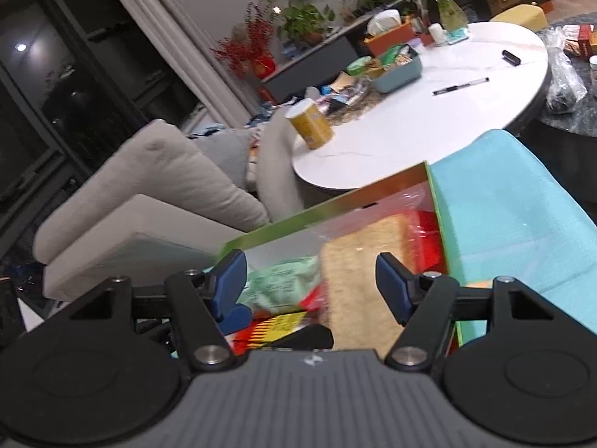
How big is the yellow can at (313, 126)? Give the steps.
Physical size ~ 12.7 cm
Edge pixels: (296, 104), (325, 142)
Size in pixels = sqrt((325 - 296)**2 + (142 - 104)**2) = 48 px
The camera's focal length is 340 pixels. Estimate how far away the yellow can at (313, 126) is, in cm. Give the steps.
Distance from the camera = focal length * physical size / size in pixels = 340 * 12.7 / 48 = 90.0 cm
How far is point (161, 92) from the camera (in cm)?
204.6
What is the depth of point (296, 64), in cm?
218.9
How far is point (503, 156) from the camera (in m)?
0.338
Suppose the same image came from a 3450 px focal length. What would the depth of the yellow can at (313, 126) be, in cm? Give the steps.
Distance from the camera = focal length * physical size / size in pixels = 3450 * 12.7 / 48 = 912.8 cm
